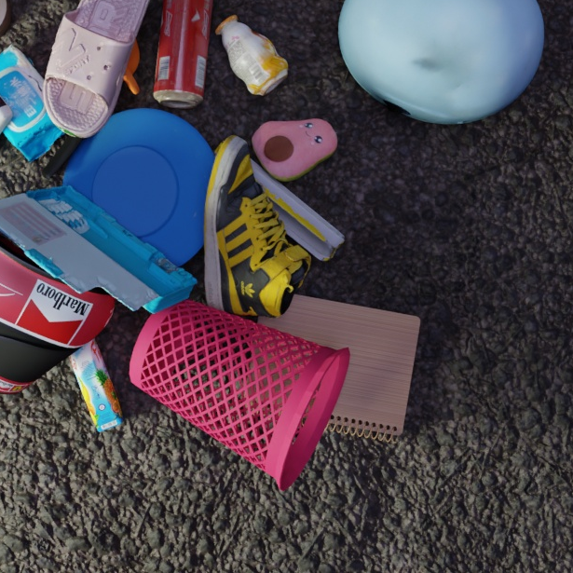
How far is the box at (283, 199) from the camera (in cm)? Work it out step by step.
Edges: (212, 169), (343, 238)
Actual size across the view ≈ 19.6 cm
Apparent size = sqrt((343 - 212)^2 + (238 - 169)^2) = 148 px
Focal length ≈ 850 px
Distance from the camera = focal length * actual size / apparent size = 850 * 19.6 / 148 = 112.6 cm
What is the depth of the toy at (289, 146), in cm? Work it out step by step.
Edges: (252, 146), (337, 146)
Actual size across the view ≈ 11.3 cm
Apparent size = 337 - 252 = 85 px
Distance from the camera = focal length * actual size / apparent size = 850 * 11.3 / 85 = 113.0 cm
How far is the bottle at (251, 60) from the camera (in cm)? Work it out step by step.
Edges: (223, 21), (276, 87)
Actual size across the view ≈ 11.3 cm
Apparent size = sqrt((276 - 223)^2 + (87 - 21)^2) = 85 px
Distance from the camera = focal length * actual size / apparent size = 850 * 11.3 / 85 = 113.0 cm
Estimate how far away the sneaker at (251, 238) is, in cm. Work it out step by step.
Edges: (240, 137), (240, 316)
Actual size across the view ≈ 22.4 cm
Apparent size = 316 - 137 = 179 px
Distance from the camera = focal length * actual size / apparent size = 850 * 22.4 / 179 = 106.4 cm
